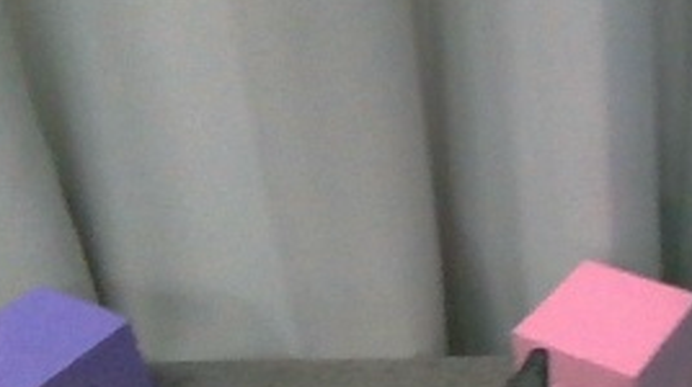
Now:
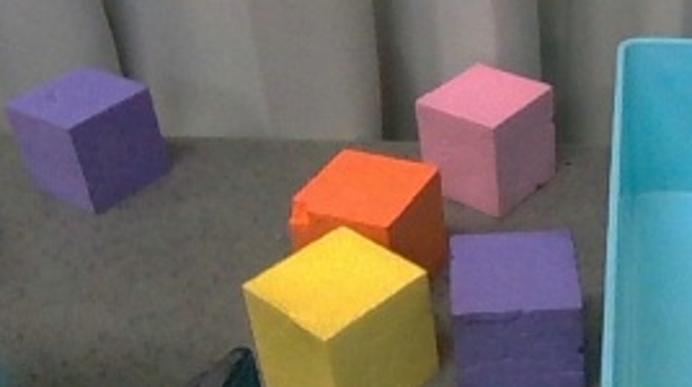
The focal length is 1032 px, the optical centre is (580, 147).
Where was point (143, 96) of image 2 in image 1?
[122, 333]
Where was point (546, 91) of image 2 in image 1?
out of view
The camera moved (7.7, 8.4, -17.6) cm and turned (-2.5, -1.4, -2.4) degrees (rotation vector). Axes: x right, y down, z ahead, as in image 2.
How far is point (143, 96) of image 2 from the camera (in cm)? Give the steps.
Same point in image 1: (122, 333)
Lens distortion: small
Corrected for the turn = (122, 333) rotated by (2.5, 1.4, 2.4) degrees = (148, 267)
Disparity in y = 267 − 96 = 171 px
Pixels from centre = 267 − 147 = 120 px
Depth = (focal length × move down − pixels from centre × move ahead) / disparity = (1032 × 8.4 − 120 × (-17.6)) / 171 = (8668.8 − (-2112)) / 171 = 10780.8 / 171 = 63.0 cm
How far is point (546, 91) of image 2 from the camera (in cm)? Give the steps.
Same point in image 1: out of view, so can't triangulate
Estimated depth ≈ 61.8 cm
